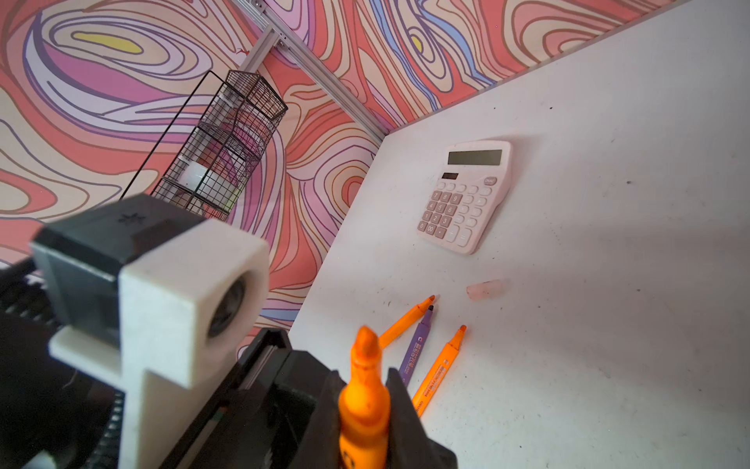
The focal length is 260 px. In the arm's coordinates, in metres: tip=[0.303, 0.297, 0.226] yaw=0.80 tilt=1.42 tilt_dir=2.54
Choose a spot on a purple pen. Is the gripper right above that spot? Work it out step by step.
Purple pen: at (423, 328)
Spot straight below the gripper: (356, 383)
Error right in the picture: about -0.089 m, ignoring height (the point only appears right of the landing spot because of the viewpoint)
Error up in the picture: about 0.143 m
Picture right, in the arm's axes = (cos(yaw), sin(yaw)) = (cos(0.80), sin(0.80)) = (0.697, 0.717)
Picture up, in the arm's axes = (-sin(yaw), cos(yaw)) = (-0.717, 0.697)
Move = error right * picture right + error up * picture up = -0.089 * (0.697, 0.717) + 0.143 * (-0.717, 0.697) = (-0.165, 0.036) m
Target = tip + move = (0.303, 0.297) + (-0.165, 0.036) = (0.138, 0.333) m
Length of the move = sqrt((-0.165)^2 + 0.036^2) = 0.169 m
Lined up (within 0.02 m)? 0.169 >= 0.02, so no
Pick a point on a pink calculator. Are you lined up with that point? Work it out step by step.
Pink calculator: at (472, 186)
Spot straight below the gripper: (356, 383)
Error right in the picture: about 0.048 m
Error up in the picture: about 0.277 m
Picture right, in the arm's axes = (cos(yaw), sin(yaw)) = (cos(0.80), sin(0.80)) = (0.697, 0.717)
Picture up, in the arm's axes = (-sin(yaw), cos(yaw)) = (-0.717, 0.697)
Move = error right * picture right + error up * picture up = 0.048 * (0.697, 0.717) + 0.277 * (-0.717, 0.697) = (-0.165, 0.227) m
Target = tip + move = (0.303, 0.297) + (-0.165, 0.227) = (0.138, 0.524) m
Length of the move = sqrt((-0.165)^2 + 0.227^2) = 0.281 m
Lined up (within 0.02 m)? 0.281 >= 0.02, so no
